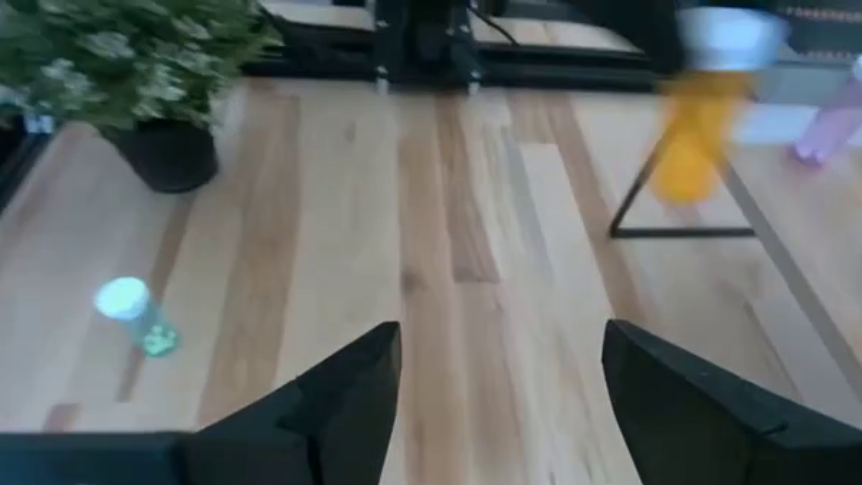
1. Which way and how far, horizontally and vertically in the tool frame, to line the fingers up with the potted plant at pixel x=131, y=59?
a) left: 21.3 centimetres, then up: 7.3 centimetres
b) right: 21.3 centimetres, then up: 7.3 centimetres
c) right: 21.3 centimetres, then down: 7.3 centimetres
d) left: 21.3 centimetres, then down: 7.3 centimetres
a
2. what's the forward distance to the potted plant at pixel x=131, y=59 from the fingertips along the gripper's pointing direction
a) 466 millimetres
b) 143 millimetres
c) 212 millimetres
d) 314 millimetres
c
